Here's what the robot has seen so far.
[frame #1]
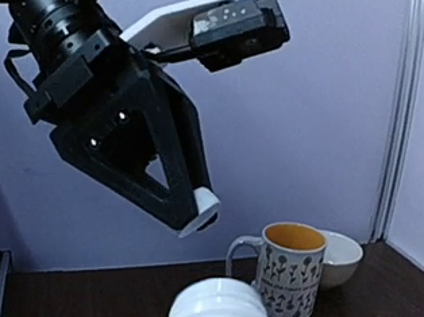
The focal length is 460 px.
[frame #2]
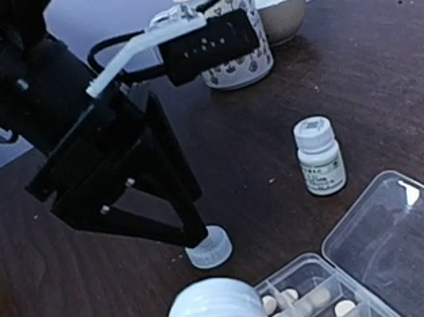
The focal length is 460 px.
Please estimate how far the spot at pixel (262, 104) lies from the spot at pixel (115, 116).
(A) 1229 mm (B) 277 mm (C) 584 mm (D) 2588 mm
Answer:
B
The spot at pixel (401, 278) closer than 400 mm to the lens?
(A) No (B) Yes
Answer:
B
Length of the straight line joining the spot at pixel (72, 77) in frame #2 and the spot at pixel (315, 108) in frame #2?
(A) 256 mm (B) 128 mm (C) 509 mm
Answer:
A
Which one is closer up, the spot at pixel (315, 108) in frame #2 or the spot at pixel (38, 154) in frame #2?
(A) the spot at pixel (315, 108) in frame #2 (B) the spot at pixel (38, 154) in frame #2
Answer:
A
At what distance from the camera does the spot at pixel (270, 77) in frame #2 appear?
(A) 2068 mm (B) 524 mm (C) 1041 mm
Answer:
B
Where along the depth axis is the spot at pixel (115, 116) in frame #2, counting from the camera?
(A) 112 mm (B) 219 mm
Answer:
B
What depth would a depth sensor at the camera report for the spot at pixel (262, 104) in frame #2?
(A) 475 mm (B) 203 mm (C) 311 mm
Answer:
A
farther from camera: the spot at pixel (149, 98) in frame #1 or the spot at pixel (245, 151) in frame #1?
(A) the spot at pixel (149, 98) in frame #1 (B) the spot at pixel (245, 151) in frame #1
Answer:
B
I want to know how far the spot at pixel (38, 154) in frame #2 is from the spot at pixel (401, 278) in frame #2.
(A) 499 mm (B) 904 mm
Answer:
A
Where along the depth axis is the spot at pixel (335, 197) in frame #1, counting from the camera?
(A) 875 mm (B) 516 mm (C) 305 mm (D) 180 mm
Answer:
A
